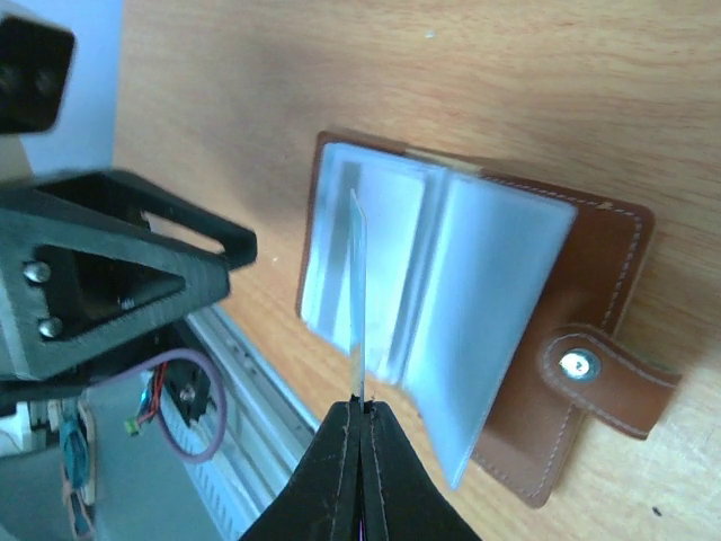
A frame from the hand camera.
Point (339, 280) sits twenty-one centimetres from the camera.
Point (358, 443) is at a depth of eight centimetres.
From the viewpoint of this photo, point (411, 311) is eighteen centimetres away.
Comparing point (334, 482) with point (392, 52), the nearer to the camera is point (334, 482).
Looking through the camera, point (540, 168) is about fifteen centimetres away.
